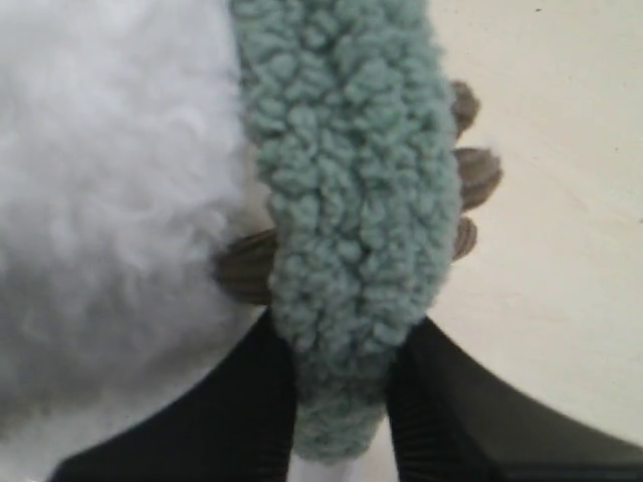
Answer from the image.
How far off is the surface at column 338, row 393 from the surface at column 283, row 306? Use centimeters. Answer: About 2.5 centimetres
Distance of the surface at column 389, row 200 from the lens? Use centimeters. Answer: About 9.0 centimetres
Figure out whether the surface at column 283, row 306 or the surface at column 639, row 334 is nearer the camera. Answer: The surface at column 283, row 306
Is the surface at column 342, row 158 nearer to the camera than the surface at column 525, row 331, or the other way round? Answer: The surface at column 342, row 158
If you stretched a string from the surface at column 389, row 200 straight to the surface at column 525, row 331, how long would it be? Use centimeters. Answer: About 19.2 centimetres
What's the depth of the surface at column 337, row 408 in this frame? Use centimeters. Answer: About 10.9 centimetres
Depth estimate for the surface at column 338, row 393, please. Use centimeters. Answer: About 10.5 centimetres
